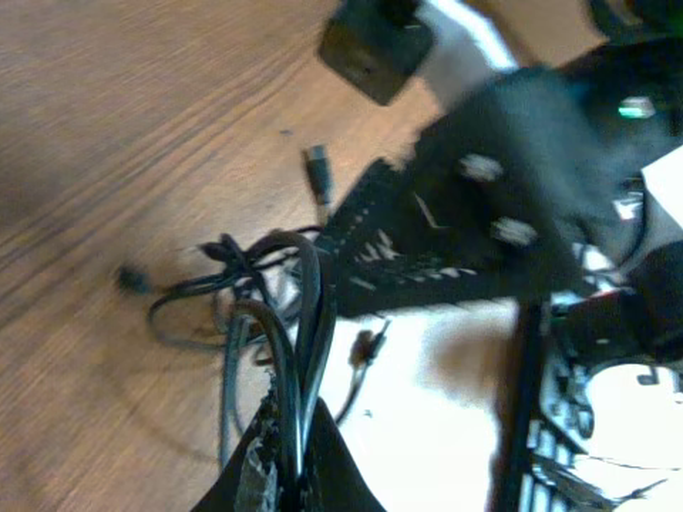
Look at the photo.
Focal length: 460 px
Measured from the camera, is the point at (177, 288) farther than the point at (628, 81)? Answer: Yep.
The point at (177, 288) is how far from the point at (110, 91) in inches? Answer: 5.4
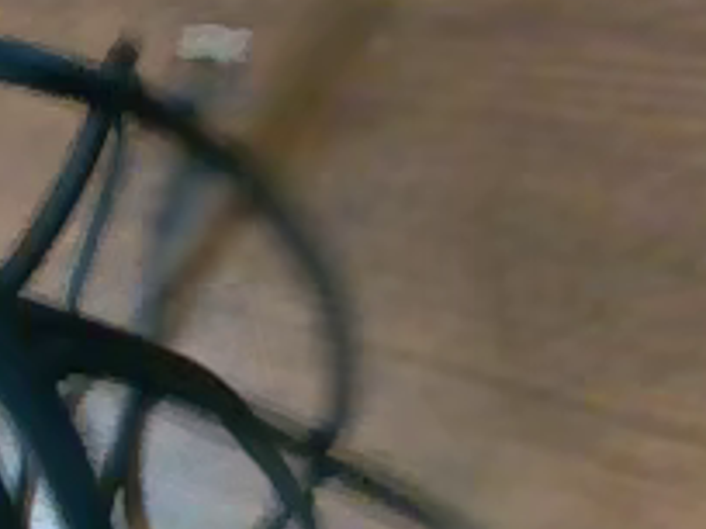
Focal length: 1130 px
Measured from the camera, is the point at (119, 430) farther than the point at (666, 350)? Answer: Yep.
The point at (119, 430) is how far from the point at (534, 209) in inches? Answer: 3.7
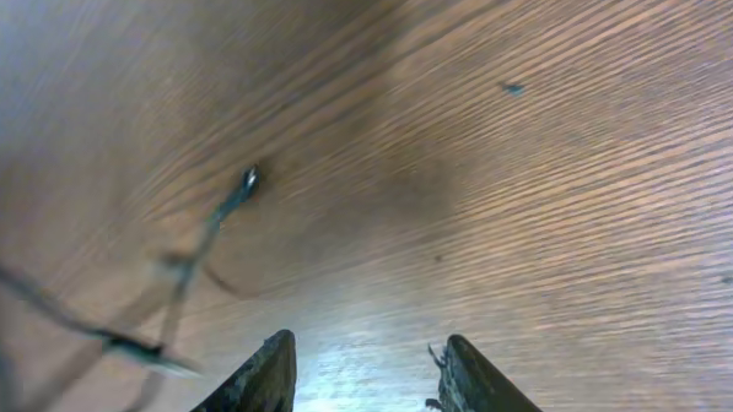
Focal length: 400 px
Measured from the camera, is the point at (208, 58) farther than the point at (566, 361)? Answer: Yep.
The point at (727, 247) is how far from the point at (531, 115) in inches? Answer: 2.8
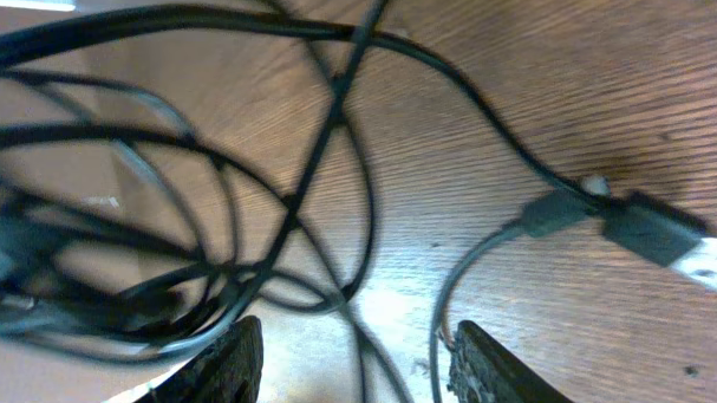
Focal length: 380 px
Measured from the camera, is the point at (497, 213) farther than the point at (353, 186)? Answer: Nope.
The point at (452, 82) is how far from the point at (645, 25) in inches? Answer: 2.6
